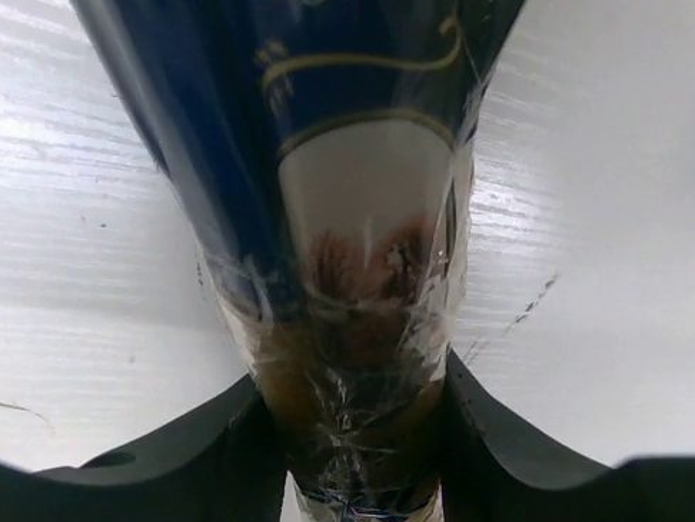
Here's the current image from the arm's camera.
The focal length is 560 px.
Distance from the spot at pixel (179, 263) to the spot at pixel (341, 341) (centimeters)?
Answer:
around 6.2 cm
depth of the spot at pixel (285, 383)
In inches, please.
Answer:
around 3.7 in
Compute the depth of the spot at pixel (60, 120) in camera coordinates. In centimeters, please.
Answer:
around 11.0 cm
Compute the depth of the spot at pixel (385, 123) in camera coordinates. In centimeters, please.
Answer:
around 6.5 cm
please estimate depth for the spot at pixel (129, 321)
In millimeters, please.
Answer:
around 140 mm
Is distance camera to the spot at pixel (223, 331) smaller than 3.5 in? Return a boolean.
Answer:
false
